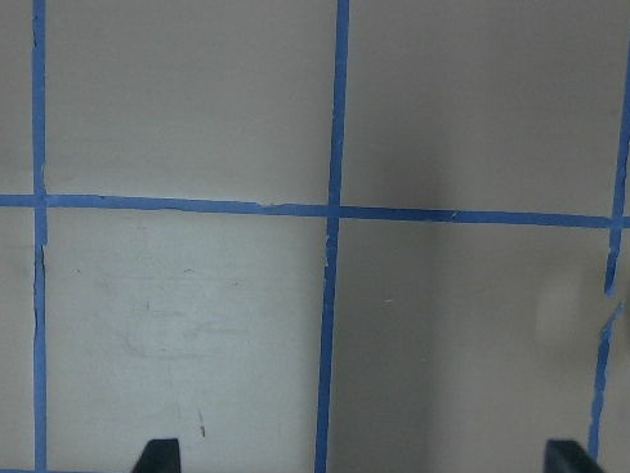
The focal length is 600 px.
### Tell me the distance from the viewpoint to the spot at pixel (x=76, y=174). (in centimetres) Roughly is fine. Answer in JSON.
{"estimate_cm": 49}

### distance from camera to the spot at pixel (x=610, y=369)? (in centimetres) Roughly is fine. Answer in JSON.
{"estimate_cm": 52}

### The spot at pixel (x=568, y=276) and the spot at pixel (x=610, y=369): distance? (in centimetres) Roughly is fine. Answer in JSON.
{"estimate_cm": 9}

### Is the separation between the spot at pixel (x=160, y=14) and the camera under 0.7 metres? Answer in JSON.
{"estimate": true}

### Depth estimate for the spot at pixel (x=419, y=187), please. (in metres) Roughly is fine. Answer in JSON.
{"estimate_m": 0.50}

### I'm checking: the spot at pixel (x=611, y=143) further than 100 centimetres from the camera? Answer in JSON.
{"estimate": false}

